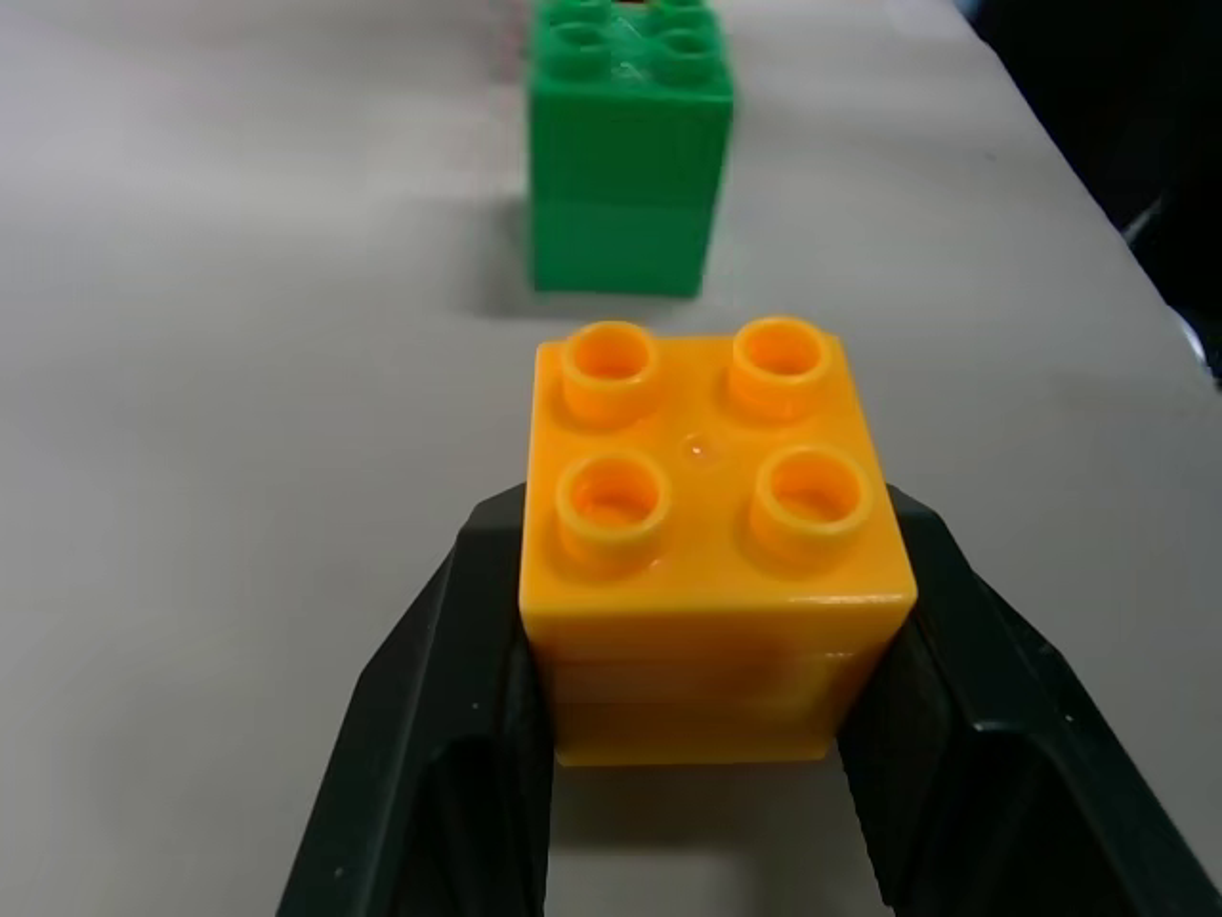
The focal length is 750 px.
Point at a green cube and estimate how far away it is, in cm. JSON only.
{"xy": [631, 144], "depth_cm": 11.7}
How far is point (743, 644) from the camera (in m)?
0.07
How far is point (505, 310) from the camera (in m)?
0.13
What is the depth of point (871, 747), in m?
0.07
